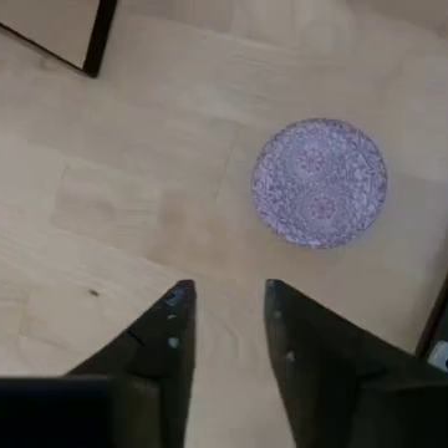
Specify the displacement of the fingertips to the lavender puck, resolved along the gripper's left-right, up-down and forward-back axes. A rough figure will do. Use a full sentence.
=> The hand-frame displacement from the fingertips to the lavender puck is 5cm to the right, 1cm up and 9cm forward.
